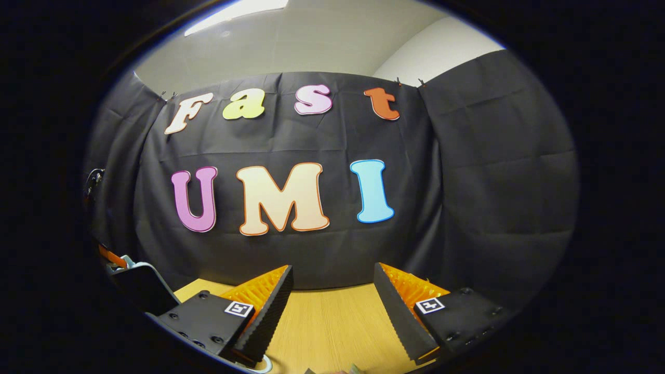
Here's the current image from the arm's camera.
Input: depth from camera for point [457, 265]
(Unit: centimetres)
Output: 63.2 cm
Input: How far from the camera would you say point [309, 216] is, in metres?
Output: 0.620 m
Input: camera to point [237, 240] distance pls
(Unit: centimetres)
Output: 53.7 cm
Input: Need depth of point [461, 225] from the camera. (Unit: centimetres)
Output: 66.8 cm
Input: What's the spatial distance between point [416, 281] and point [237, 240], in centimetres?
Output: 62.8 cm
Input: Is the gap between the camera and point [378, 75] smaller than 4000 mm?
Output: Yes
